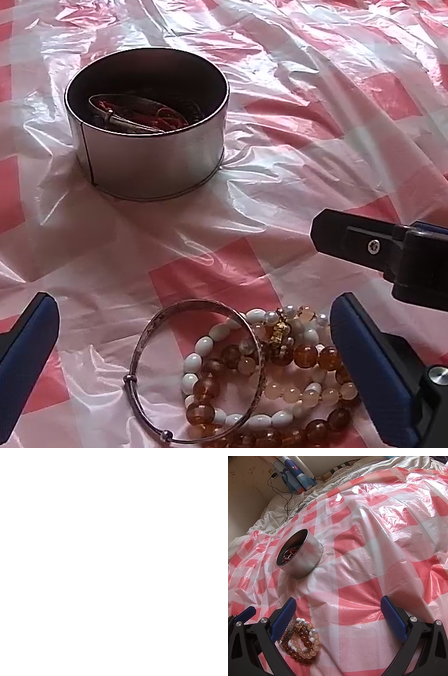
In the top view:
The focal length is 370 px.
Operator: How far does the round tin seen at 153,159 lie from the point of view of this shot? Roughly is fine.
Robot: 0.20 metres
Operator: What's the actual width across the round tin seen at 153,159? Roughly is fine.
Robot: 0.09 metres
